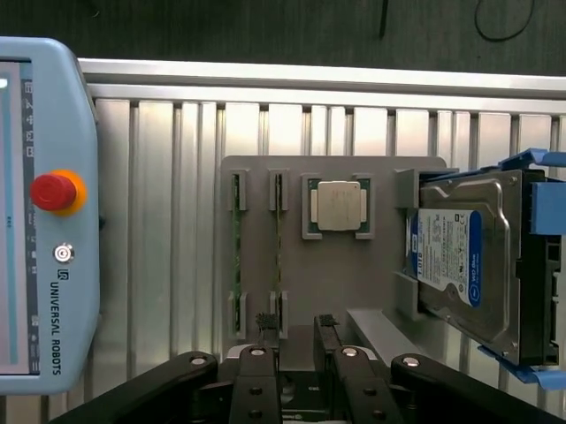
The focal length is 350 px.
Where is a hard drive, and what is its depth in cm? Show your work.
Position in the image: (484, 271)
Edges: (481, 343), (485, 170)
Size in the image = √((485 − 481)² + (343 − 170)²) = 173 px
Physical size ≈ 10.2 cm
Distance = focal length × physical size ÷ size in the image = 350 × 10.2 ÷ 173 = 20.6 cm
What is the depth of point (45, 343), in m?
0.288
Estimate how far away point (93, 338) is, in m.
0.321
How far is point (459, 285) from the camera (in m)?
0.226
